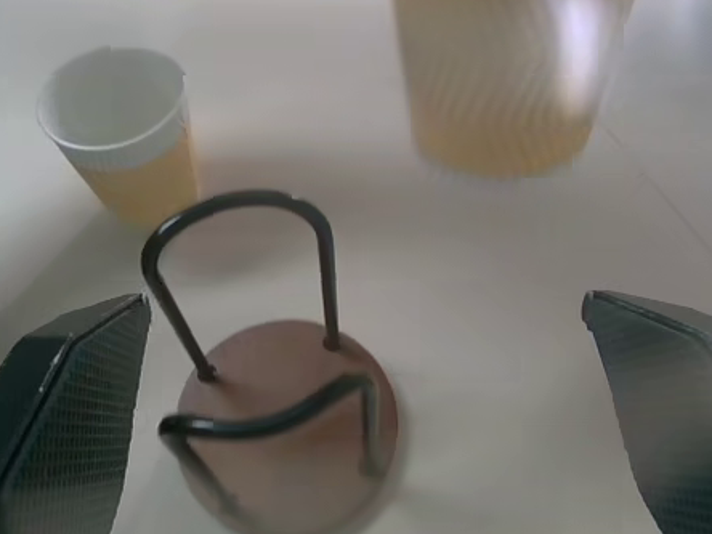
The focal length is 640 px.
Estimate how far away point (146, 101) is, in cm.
33.4
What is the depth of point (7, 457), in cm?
6.0
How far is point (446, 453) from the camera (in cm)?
28.8
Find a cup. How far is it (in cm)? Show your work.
Pixel: (114, 103)
Edges: (80, 172), (184, 89)
Span in pixels = √((184 − 80)² + (172 − 89)²) = 133 px
Real span ≈ 6.6 cm
Distance from the camera = focal length × real span ÷ span in pixels = 640 × 6.6 ÷ 133 = 31.8 cm
